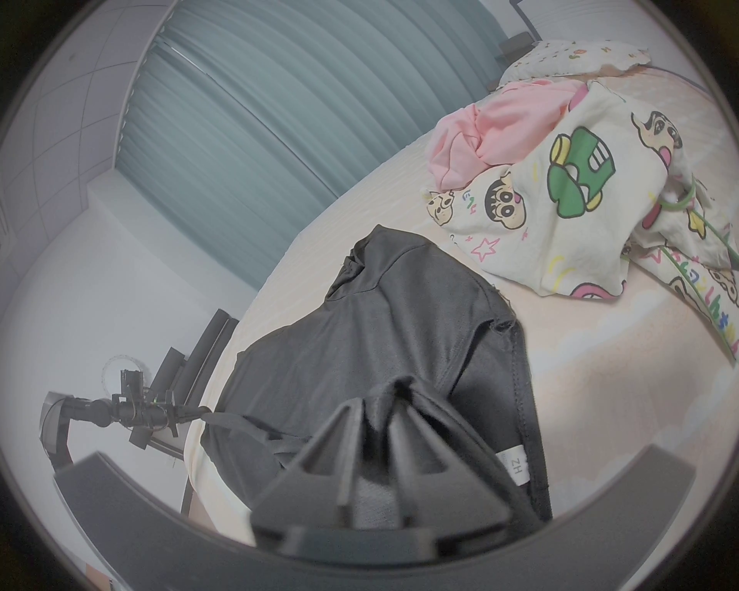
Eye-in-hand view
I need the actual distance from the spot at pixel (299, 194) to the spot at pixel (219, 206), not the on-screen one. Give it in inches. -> 35.1
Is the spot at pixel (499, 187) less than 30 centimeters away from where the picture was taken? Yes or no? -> yes
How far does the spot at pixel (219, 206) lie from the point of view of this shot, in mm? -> 1548
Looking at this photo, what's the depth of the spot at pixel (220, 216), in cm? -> 162.7
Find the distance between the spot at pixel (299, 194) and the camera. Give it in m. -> 1.473
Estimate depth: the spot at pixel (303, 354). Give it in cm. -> 26.3
